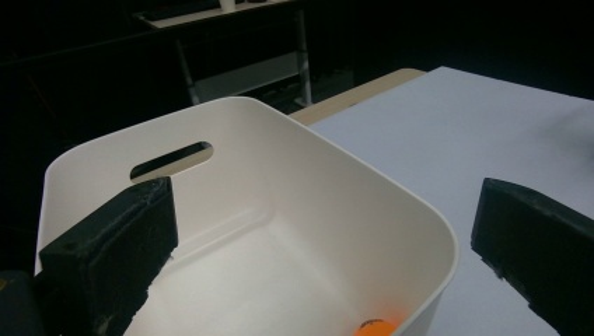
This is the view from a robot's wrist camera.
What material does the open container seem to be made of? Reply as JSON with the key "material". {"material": "plastic"}
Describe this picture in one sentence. Two dark gripper fingers are held over a table where a white bin with a slot handle has a bright orange object in its near corner.
Find the distance between pixel (341,129) and the camera. Give it in cm. Number only. 52.8
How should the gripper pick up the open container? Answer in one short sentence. Grip it by the rim or through the slot handle and keep it level.
How far from the camera would you say the white bin at (294,210) is, in cm? Number only. 31.9
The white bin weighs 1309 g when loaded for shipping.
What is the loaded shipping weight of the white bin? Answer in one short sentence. Its loaded shipping weight is 1309 g.
